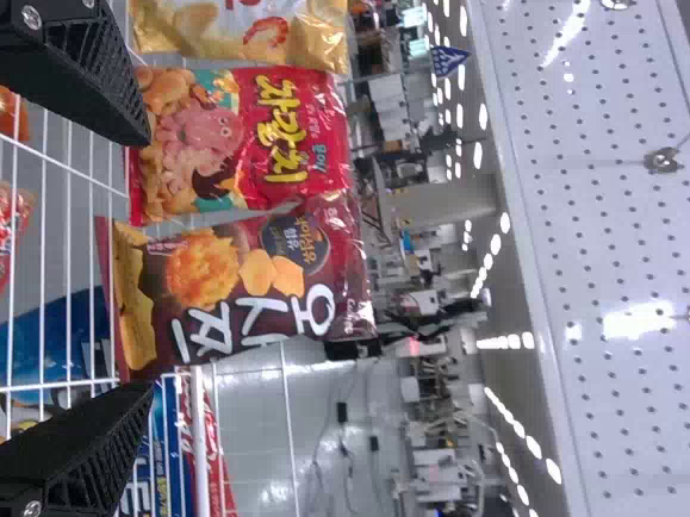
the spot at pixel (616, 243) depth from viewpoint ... 43 centimeters.
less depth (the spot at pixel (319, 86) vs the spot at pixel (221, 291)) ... The spot at pixel (221, 291).
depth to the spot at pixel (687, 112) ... 45 centimeters.
